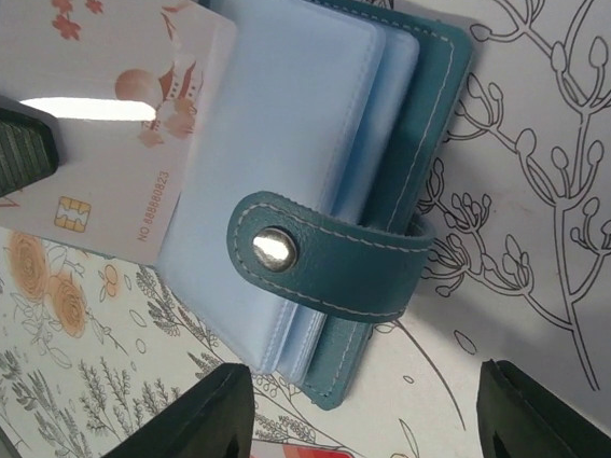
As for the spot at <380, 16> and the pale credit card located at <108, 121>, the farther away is the pale credit card located at <108, 121>.
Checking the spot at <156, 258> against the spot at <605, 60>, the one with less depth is the spot at <605, 60>.
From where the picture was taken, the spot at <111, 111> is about 5.3 inches away.
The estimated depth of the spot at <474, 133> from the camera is 3.9 inches.
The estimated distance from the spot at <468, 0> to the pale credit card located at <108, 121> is 4.0 inches.
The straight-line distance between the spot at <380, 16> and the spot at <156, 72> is 2.5 inches.
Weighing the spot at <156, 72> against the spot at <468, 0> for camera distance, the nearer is the spot at <468, 0>.
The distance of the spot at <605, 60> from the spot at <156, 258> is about 5.4 inches.
